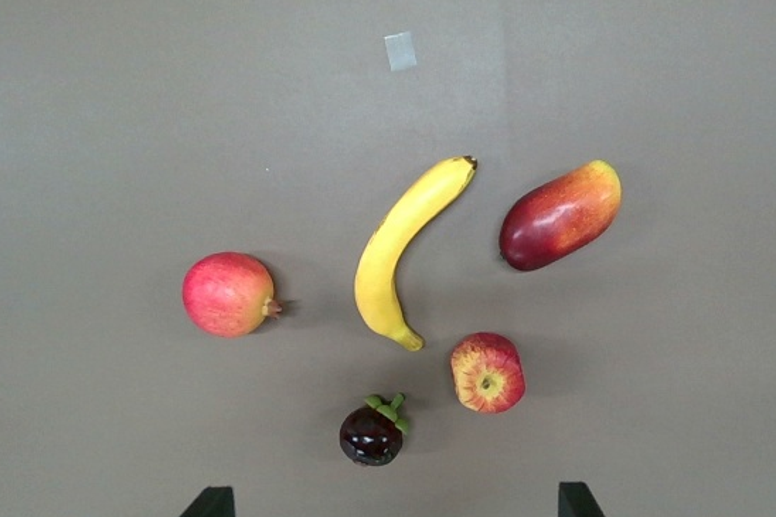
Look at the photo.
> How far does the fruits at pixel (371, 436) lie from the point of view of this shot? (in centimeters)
51.7
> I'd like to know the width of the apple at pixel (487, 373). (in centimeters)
6.1
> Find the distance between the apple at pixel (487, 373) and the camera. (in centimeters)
48.8
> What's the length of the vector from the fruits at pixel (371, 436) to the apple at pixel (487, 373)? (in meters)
0.128
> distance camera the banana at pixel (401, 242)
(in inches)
19.3
